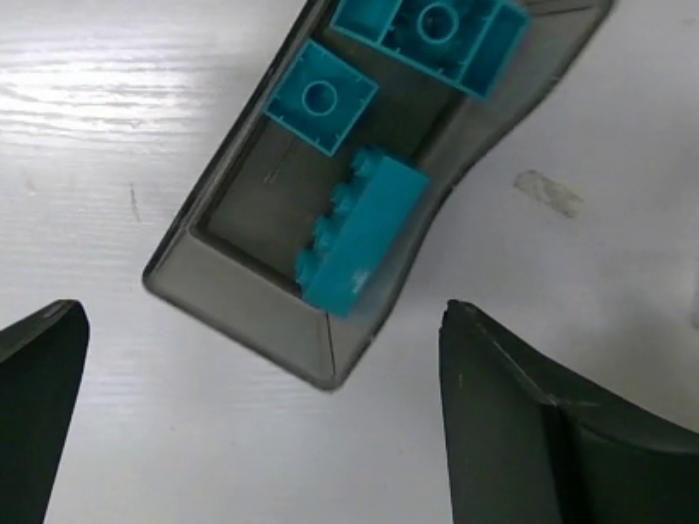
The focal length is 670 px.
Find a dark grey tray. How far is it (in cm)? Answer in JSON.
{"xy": [244, 257], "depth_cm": 29.2}
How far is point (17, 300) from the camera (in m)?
0.300
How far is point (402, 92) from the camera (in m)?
0.269
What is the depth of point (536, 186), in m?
0.278
